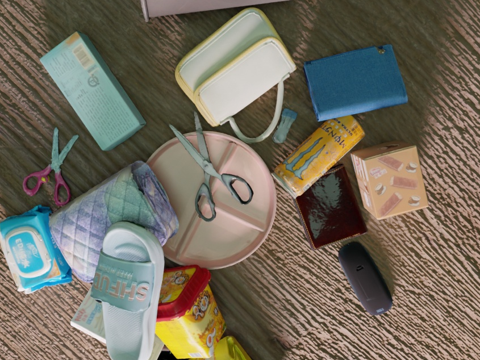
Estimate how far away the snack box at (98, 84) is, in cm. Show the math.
Opposite edges: (59, 43), (125, 140)
Actual span parallel to the image plane ~ 18.4 cm
Apparent span = sqrt((125 - 59)**2 + (140 - 43)**2) = 117 px
Focal length ~ 520 px
Depth = focal length * actual span / apparent span = 520 * 18.4 / 117 = 81.8 cm
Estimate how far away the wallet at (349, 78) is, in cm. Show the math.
Opposite edges: (309, 91), (400, 72)
Actual span parallel to the image plane ~ 13.8 cm
Apparent span = sqrt((400 - 309)**2 + (91 - 72)**2) = 93 px
Depth = focal length * actual span / apparent span = 520 * 13.8 / 93 = 77.2 cm
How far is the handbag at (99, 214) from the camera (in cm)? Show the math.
Opposite edges: (62, 255), (166, 193)
Actual span parallel to the image plane ~ 19.1 cm
Apparent span = sqrt((166 - 62)**2 + (255 - 193)**2) = 121 px
Depth = focal length * actual span / apparent span = 520 * 19.1 / 121 = 82.1 cm
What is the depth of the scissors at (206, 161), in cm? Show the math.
Opposite edges: (170, 124), (214, 218)
Actual span parallel to the image plane ~ 16.4 cm
Apparent span = sqrt((214 - 170)**2 + (218 - 124)**2) = 104 px
Depth = focal length * actual span / apparent span = 520 * 16.4 / 104 = 82.0 cm
